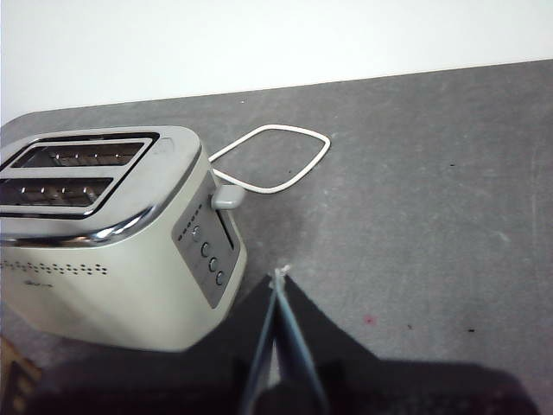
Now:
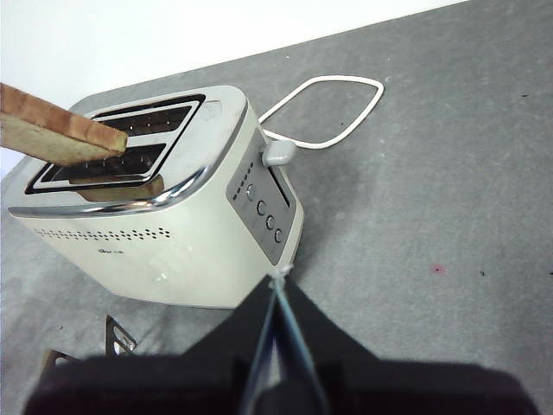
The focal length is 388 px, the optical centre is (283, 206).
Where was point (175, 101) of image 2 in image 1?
[128, 136]
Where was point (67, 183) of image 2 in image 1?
[0, 209]
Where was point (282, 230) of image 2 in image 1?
[224, 272]
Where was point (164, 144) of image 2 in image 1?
[111, 179]
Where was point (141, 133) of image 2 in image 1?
[86, 163]
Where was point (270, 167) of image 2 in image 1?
[218, 210]
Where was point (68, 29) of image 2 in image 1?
[18, 45]
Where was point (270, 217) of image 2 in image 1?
[214, 259]
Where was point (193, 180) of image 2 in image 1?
[139, 218]
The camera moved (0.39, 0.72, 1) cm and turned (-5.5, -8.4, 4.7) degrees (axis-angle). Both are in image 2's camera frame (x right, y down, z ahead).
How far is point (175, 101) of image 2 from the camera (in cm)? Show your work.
Same point in image 1: (128, 136)
Lens distortion: small
With the camera's turn undone = (128, 136) rotated by (5.5, 8.4, -4.7) degrees = (182, 111)
Parallax in y = 111 - 101 = 10 px
Pixels from centre = 111 - 206 = -95 px
Depth = (focal length * move down - pixels from centre * move ahead) / parallax = (388 * 0.72 - (-95) * 1) / 10 = (279.36 - (-95)) / 10 = 374.36 / 10 = 37.4 cm
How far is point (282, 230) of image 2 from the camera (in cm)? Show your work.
Same point in image 1: (224, 272)
Lens distortion: small
With the camera's turn undone = (224, 272) rotated by (5.5, 8.4, -4.7) degrees = (286, 236)
Parallax in y = 236 - 230 = 6 px, too small to triangulate
Depth by eye ≈ 38.1 cm
